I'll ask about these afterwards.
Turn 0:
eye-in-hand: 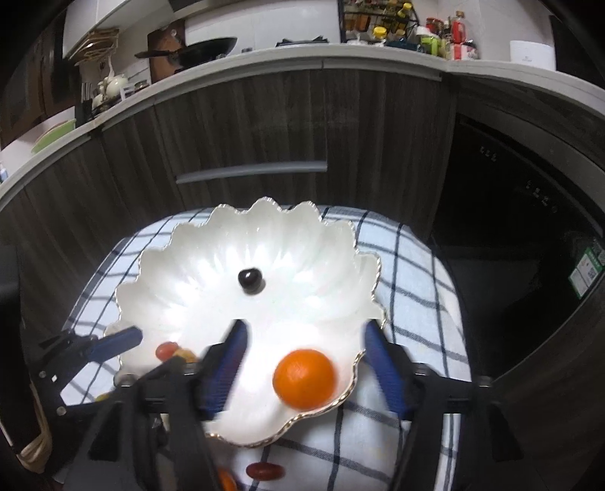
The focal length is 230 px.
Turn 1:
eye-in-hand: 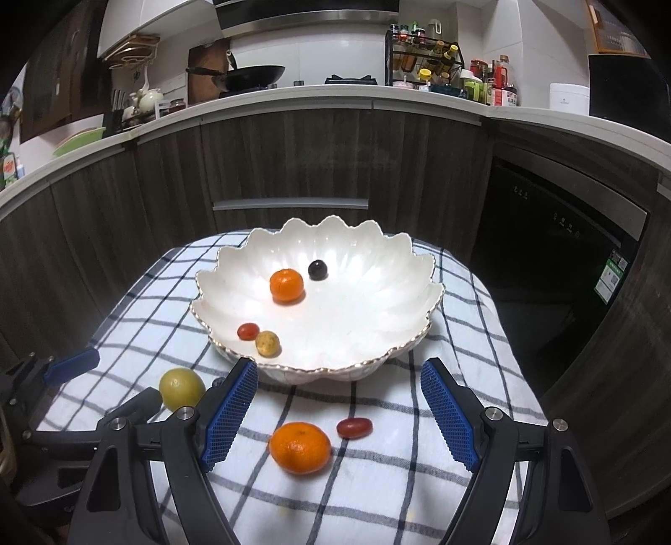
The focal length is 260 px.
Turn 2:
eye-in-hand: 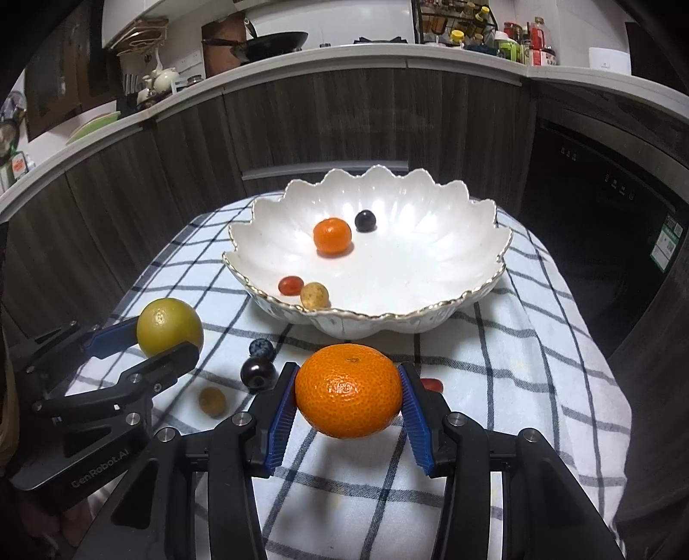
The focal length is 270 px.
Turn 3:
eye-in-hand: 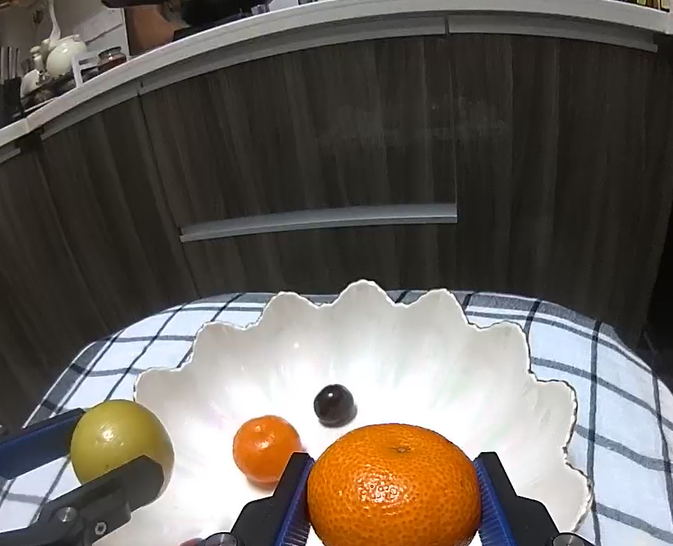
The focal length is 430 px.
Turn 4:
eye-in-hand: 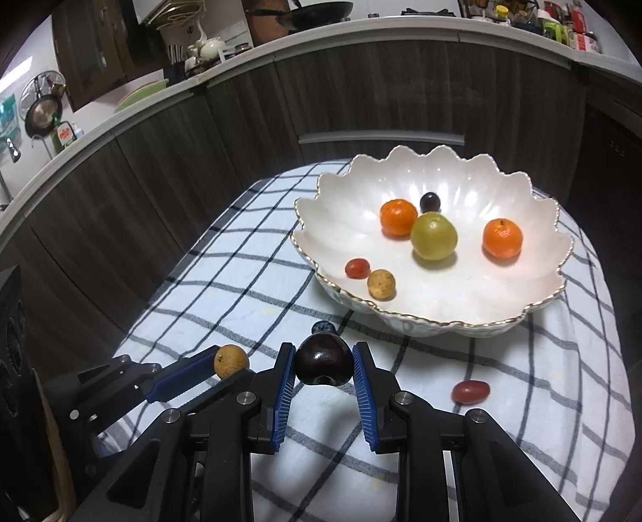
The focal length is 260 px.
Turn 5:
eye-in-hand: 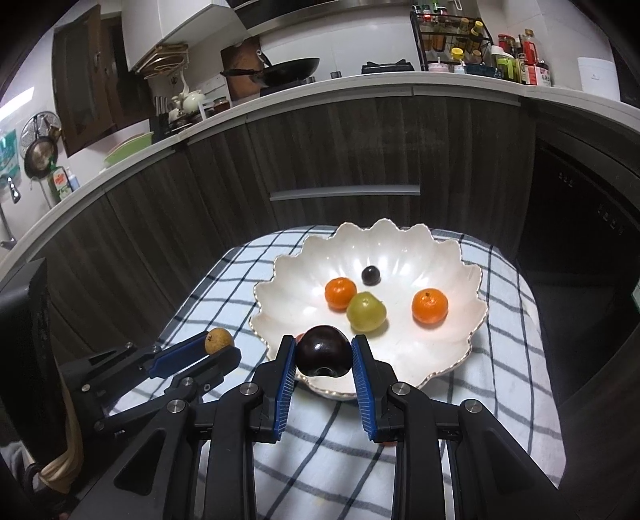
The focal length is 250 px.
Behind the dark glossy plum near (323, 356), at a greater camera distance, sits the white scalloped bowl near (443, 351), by 126 millimeters.
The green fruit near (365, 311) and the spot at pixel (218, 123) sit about 895 millimeters from each other.
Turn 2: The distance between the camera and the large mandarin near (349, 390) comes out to 92 millimeters.
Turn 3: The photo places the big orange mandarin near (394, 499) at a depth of 84 millimeters.
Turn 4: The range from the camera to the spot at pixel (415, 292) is 223 millimeters.
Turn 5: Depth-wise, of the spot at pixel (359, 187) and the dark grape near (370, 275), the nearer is the dark grape near (370, 275).
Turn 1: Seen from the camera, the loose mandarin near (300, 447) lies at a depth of 157 millimeters.
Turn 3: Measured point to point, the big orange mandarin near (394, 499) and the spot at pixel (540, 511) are 33 millimeters apart.
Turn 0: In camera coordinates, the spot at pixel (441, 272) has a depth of 276 millimeters.
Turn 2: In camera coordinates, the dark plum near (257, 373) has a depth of 183 millimeters.
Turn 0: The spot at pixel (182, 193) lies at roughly 812 millimeters from the camera.
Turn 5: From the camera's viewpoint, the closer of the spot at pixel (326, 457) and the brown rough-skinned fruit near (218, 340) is the brown rough-skinned fruit near (218, 340).
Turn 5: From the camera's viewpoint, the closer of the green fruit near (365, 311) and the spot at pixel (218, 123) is the green fruit near (365, 311).
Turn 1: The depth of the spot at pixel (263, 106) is 639 millimeters.
